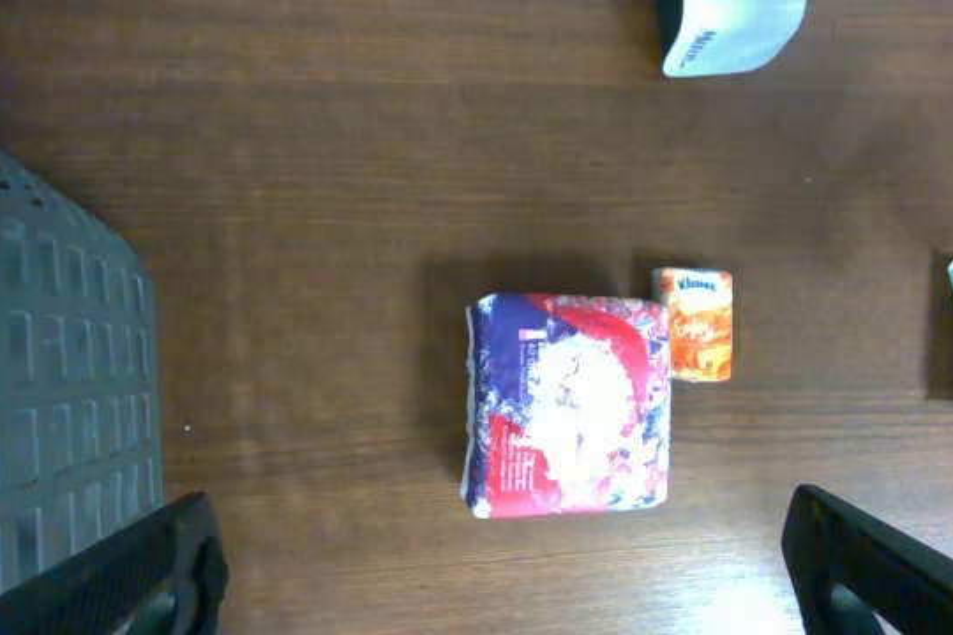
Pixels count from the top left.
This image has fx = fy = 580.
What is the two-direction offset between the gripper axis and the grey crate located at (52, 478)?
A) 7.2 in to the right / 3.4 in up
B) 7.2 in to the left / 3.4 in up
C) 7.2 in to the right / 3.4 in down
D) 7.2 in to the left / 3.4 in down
D
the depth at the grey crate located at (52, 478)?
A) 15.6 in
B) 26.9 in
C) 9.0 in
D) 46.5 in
C
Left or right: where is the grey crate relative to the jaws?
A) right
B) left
B
